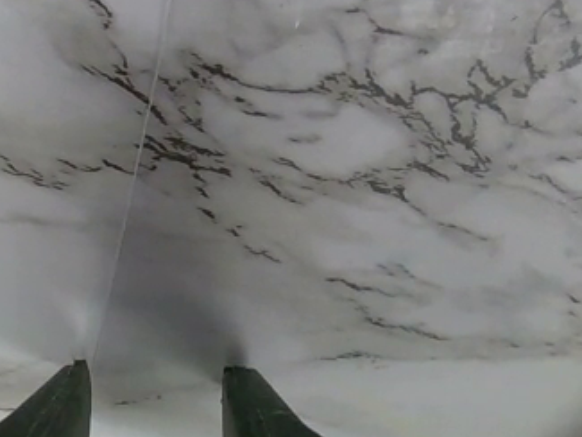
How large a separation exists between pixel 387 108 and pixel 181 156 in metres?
0.03

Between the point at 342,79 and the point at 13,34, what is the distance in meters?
0.05

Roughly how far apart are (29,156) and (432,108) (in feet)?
0.21

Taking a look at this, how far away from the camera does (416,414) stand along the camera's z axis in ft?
0.53

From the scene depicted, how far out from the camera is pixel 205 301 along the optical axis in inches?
5.36

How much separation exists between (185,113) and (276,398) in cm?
5.0

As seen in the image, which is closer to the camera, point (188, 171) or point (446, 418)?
point (188, 171)

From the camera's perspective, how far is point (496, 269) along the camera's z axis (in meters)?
0.13

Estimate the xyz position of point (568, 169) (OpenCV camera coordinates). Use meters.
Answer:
(0.044, -0.007, 0.120)

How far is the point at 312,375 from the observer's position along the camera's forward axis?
5.95 inches

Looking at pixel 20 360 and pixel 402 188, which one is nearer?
pixel 402 188

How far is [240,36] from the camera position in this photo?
0.339 ft

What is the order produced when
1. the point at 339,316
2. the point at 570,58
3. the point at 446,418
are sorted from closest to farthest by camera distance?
the point at 570,58, the point at 339,316, the point at 446,418

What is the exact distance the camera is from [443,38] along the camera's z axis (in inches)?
4.15

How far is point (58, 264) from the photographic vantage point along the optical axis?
129 mm

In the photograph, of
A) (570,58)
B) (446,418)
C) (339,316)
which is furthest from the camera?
(446,418)

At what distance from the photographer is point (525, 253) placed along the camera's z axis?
13.1 centimetres

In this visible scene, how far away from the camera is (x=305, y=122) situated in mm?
112

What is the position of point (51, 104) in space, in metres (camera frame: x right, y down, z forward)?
(-0.038, -0.018, 0.108)

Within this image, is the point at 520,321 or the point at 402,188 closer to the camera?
the point at 402,188

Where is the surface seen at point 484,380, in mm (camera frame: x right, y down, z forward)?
(41, 35, 154)

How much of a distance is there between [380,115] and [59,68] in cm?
4.9

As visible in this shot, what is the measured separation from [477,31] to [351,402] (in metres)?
0.09
